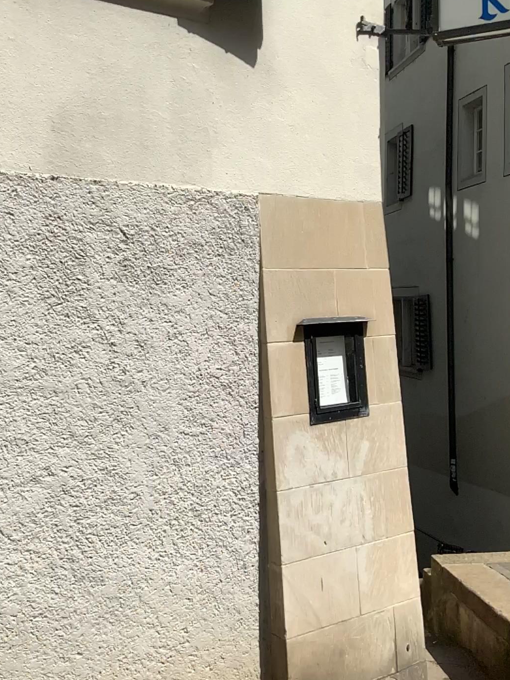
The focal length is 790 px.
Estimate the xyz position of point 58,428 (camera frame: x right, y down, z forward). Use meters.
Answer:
(-0.67, 0.30, 2.69)

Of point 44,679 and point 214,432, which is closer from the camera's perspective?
point 44,679

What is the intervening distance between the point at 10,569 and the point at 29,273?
3.22 feet

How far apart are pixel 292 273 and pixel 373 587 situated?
144 cm

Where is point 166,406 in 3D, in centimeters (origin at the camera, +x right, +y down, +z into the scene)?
(-33, 25, 295)

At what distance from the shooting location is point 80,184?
2.71 metres

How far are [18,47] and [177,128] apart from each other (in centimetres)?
63

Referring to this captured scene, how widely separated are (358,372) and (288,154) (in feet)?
3.24

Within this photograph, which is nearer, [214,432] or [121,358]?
[121,358]

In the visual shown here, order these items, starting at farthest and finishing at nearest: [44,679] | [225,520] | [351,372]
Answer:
[351,372], [225,520], [44,679]

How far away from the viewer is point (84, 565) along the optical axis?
2752 millimetres

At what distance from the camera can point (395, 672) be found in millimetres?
3516

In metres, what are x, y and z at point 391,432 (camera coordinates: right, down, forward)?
(0.61, 0.41, 3.54)

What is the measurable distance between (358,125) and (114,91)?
3.88 ft

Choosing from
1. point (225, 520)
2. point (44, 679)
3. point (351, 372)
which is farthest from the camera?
point (351, 372)

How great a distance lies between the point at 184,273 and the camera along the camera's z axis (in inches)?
117

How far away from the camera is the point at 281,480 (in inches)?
125

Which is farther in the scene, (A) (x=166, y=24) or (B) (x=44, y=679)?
(A) (x=166, y=24)

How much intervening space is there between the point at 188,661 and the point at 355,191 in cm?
207

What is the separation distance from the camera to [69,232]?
2691 millimetres

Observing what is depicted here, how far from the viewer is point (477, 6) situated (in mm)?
3357

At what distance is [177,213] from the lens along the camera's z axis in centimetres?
295

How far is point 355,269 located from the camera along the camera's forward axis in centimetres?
349
